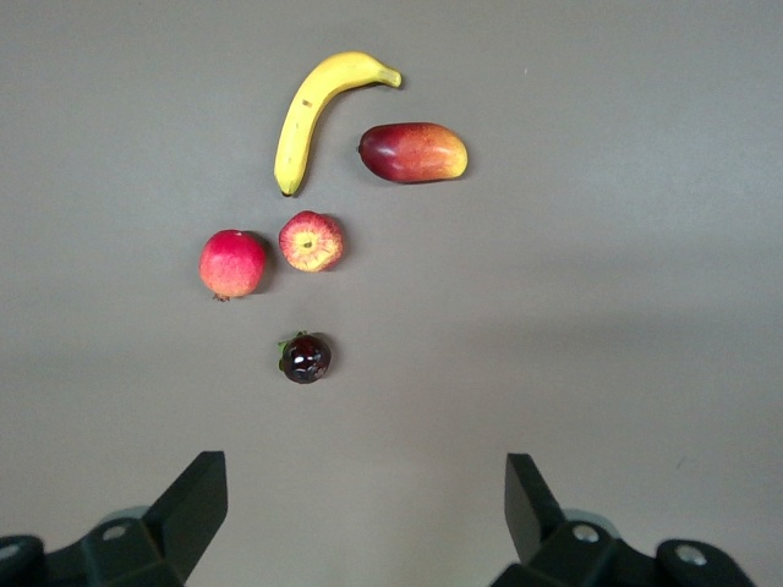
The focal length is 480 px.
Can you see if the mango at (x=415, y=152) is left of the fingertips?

No.

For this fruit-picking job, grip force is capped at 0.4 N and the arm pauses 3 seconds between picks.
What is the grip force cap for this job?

0.4 N

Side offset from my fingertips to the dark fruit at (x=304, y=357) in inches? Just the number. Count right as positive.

-3.9

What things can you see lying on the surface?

There's a banana, a mango-like fruit, a pomegranate-like fruit, a red and yellow apple, and a small dark round fruit with a green top.

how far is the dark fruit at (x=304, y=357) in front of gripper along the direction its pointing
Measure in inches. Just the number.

15.8

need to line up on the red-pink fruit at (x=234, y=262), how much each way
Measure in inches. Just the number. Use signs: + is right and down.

(-6.8, -2.8)

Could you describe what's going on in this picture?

Several pieces of fruit are spread out on a plain grey surface, seen from above. The black fingers of a gripper reach in from the bottom corners, and they aren't holding anything.

